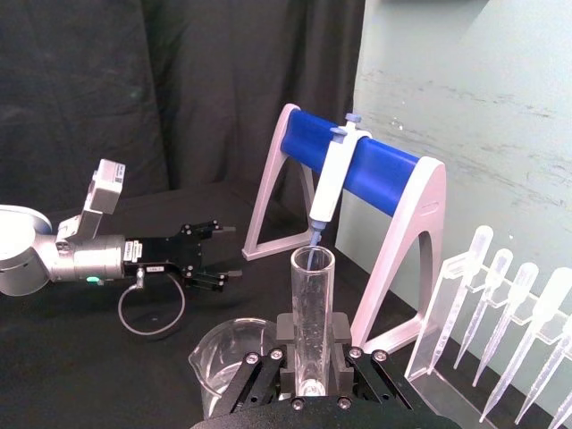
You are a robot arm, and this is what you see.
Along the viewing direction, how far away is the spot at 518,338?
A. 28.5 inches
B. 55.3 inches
A. 28.5 inches
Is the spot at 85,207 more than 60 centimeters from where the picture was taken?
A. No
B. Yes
A. No
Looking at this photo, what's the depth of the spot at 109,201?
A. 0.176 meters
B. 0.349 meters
B. 0.349 meters
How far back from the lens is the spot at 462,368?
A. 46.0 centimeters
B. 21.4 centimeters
A. 46.0 centimeters
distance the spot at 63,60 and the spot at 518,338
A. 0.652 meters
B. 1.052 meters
B. 1.052 meters
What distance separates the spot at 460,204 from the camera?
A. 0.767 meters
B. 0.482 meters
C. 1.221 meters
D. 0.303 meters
A. 0.767 meters
